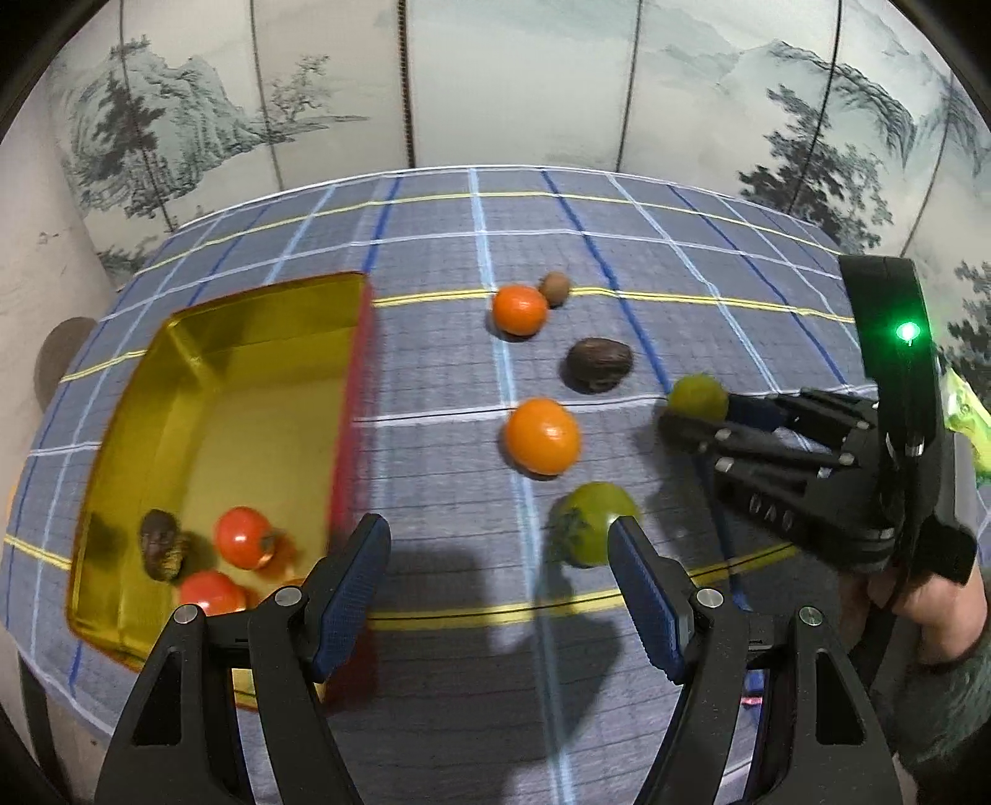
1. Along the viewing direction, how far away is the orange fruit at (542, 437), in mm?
I'd estimate 173 mm.
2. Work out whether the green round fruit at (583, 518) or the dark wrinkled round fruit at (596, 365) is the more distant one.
Farther: the dark wrinkled round fruit
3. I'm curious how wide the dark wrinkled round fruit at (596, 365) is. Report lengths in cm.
It's about 3.9 cm across.
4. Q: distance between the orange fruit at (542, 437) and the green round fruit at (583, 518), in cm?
Somewhere around 4.3 cm.
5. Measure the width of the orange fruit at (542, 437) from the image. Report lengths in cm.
The orange fruit at (542, 437): about 3.7 cm.
